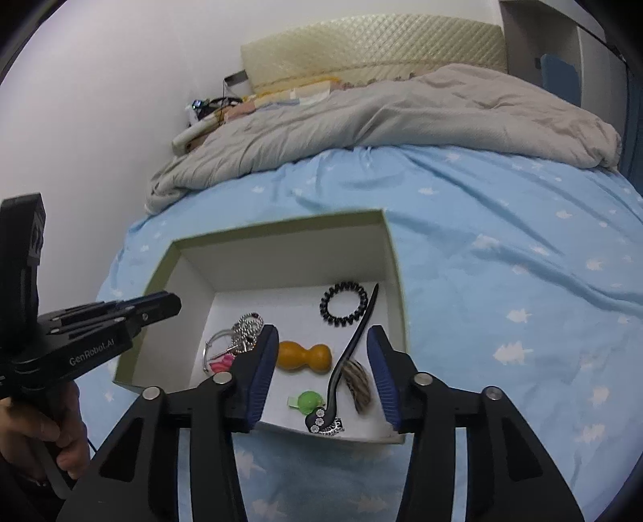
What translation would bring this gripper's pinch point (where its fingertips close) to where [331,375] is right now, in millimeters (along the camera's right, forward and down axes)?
(11, 94, 66)

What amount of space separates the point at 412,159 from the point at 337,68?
4.055 ft

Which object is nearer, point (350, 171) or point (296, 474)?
point (296, 474)

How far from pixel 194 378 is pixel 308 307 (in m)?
0.171

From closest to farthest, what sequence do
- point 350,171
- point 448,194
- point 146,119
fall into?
point 448,194 → point 350,171 → point 146,119

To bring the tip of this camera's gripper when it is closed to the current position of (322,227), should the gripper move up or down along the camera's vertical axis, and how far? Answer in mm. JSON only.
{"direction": "up", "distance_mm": 75}

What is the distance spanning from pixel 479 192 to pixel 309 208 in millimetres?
299

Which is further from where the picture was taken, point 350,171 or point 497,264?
point 350,171

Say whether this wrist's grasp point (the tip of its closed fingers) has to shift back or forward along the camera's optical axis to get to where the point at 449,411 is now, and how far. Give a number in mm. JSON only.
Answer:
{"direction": "back", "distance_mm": 71}

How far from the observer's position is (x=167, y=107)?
1.102 meters

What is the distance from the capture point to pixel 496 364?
18.7cm

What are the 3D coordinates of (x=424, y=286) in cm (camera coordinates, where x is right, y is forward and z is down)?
(12.3, 27.2, 2.0)

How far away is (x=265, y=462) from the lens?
18.0 cm

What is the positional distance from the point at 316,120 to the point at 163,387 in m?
0.620

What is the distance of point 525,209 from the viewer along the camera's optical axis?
11.71 inches

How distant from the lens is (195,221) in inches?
20.13

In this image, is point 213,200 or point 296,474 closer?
point 296,474

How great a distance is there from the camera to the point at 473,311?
9.15 inches

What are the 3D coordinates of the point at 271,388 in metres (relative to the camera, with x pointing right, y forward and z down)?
(-0.050, 0.236, 0.126)

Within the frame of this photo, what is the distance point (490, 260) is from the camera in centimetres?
26.3

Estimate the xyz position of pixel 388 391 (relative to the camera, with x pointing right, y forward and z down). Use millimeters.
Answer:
(25, 80, 45)

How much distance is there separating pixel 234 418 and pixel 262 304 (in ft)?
0.817

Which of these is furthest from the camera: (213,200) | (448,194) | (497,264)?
(213,200)

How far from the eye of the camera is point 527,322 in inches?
7.84

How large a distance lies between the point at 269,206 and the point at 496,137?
21.46 inches

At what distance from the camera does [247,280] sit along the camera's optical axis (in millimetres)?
308

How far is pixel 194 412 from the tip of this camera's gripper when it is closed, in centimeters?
8.1
